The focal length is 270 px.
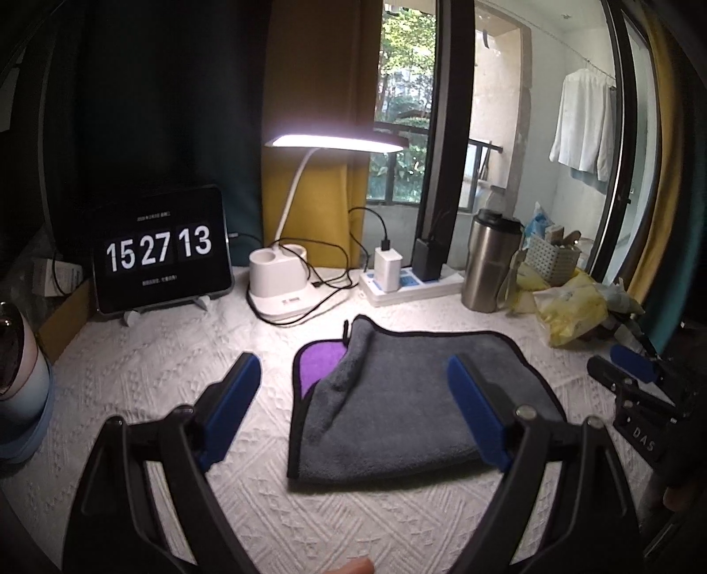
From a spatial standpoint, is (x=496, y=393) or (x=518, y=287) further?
(x=518, y=287)

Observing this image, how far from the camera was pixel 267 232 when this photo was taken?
43.6 centimetres

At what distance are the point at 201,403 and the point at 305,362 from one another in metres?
0.235

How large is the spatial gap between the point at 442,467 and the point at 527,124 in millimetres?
2464

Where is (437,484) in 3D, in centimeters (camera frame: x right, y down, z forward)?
(7.7, 17.6, 18.4)

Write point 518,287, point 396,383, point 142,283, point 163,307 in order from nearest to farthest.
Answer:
1. point 396,383
2. point 142,283
3. point 163,307
4. point 518,287

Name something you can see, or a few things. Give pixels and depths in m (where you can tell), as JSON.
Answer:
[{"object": "white-blue container", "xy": [22, 389]}, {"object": "tablet clock", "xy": [161, 252], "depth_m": 0.347}, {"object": "steel tumbler", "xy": [491, 265], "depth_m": 0.378}, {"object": "grey towel", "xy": [398, 398], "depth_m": 0.263}, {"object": "lit desk lamp", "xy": [283, 292], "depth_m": 0.411}]

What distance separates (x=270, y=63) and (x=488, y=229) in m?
0.398

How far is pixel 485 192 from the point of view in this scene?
1969 mm

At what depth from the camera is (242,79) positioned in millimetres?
286

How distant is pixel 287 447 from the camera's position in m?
0.213

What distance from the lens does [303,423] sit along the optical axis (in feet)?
0.708

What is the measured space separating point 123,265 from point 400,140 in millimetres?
430

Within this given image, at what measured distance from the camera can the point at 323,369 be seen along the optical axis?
11.81 inches

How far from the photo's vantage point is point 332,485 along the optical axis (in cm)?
18.3

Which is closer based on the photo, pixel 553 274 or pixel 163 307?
pixel 163 307

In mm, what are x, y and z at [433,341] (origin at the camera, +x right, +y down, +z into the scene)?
(109, 74, 342)

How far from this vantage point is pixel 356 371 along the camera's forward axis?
0.278 metres
